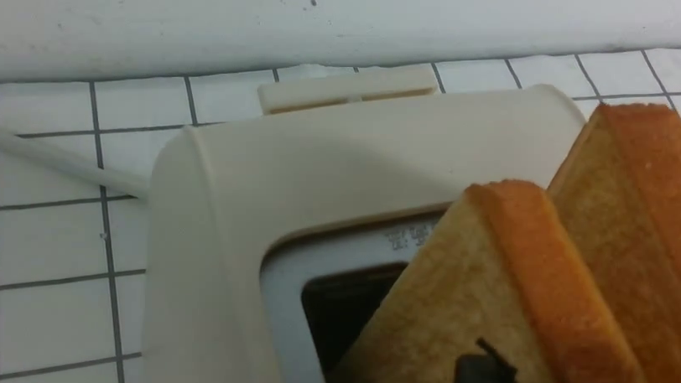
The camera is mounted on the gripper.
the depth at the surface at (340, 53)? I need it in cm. Approx. 44.2 centimeters.
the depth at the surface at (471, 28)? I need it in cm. Approx. 45.3 centimeters.
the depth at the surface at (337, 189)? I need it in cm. Approx. 18.8 centimeters.
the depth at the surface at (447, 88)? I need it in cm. Approx. 45.9 centimeters.
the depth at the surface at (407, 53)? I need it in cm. Approx. 45.9 centimeters.
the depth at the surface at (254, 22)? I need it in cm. Approx. 40.3 centimeters.
